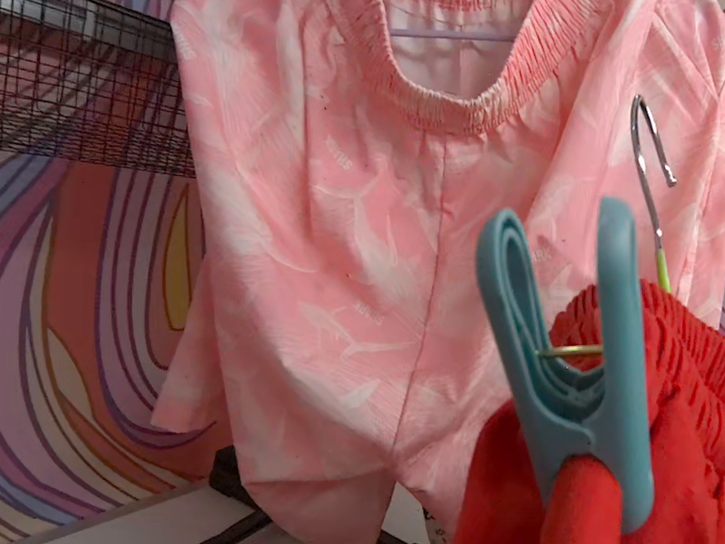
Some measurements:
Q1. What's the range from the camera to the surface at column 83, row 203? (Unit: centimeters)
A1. 65.2 cm.

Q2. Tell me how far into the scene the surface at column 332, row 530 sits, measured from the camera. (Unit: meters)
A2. 0.515 m.

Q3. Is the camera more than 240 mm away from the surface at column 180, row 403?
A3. Yes.

